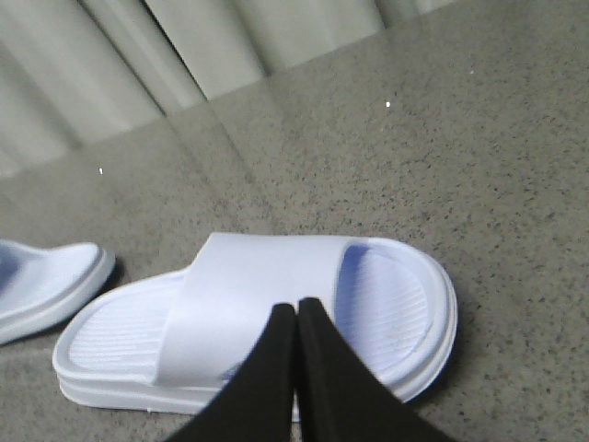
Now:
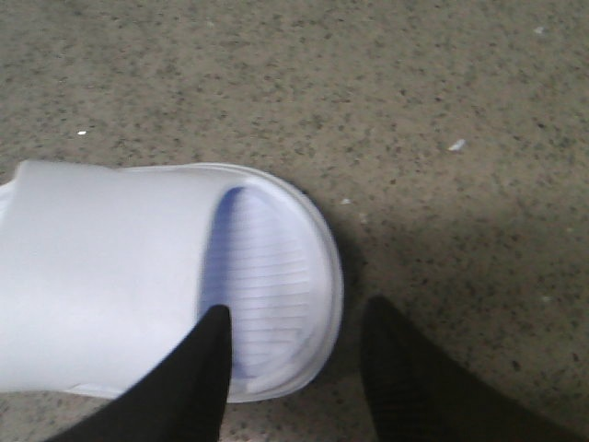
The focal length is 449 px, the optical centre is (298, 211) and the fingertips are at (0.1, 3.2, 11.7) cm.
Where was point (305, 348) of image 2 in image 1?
[424, 340]
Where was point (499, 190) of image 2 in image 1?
out of view
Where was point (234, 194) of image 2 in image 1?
[360, 256]
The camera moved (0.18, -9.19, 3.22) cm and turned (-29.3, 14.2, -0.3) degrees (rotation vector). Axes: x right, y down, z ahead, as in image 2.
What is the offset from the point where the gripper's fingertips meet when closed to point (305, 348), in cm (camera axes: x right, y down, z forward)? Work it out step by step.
In image 1: (424, 340)
Lens distortion: small
Corrected for the turn = (424, 340) rotated by (29.3, -14.2, 0.3) degrees = (306, 104)
Disparity in y = 104 - 348 = -244 px
Pixels from centre = 104 - 211 = -107 px
Depth = (focal length * move down - pixels from centre * move ahead) / disparity = (449 * (-9.19) - (-107) * 3.22) / (-244) = (-4126.31 - (-344.54)) / (-244) = -3781.77 / (-244) = 15.5 cm
Right of the camera = (x - centre x) * depth / focal length = (305 - 298) * 15.5 / 449 = 0.2 cm
Down from the camera = (y - centre y) * depth / focal length = (348 - 211) * 15.5 / 449 = 4.7 cm
From the fingertips = (right, down, depth) - fingertips = (0.2, 4.7, 15.5) - (0.1, 3.2, 11.7) = (0.1, 1.5, 3.8) cm
Would the fingertips close on that exact spot? no
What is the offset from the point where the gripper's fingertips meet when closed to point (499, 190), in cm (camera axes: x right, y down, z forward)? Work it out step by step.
In image 1: out of view, so can't triangulate
Depth by eye: about 19.1 cm
Right of the camera = (x - centre x) * depth / focal length = (499 - 298) * 19.1 / 449 = 8.6 cm
Down from the camera = (y - centre y) * depth / focal length = (190 - 211) * 19.1 / 449 = -0.9 cm
From the fingertips = (right, down, depth) - fingertips = (8.6, -0.9, 19.1) - (0.1, 3.2, 11.7) = (8.5, -4.1, 7.4) cm
Would the fingertips close on that exact spot? no
